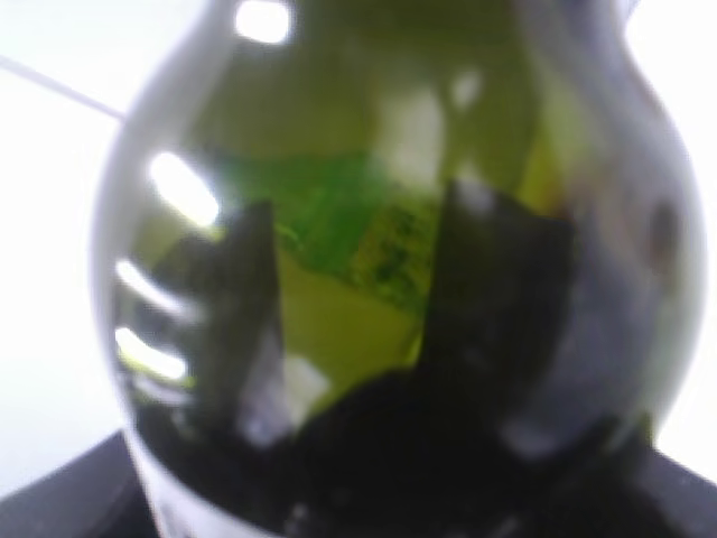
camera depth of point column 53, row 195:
35.5 centimeters
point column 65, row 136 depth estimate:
34.8 centimeters
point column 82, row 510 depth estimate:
6.6 centimeters
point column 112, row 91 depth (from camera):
34.5 centimeters
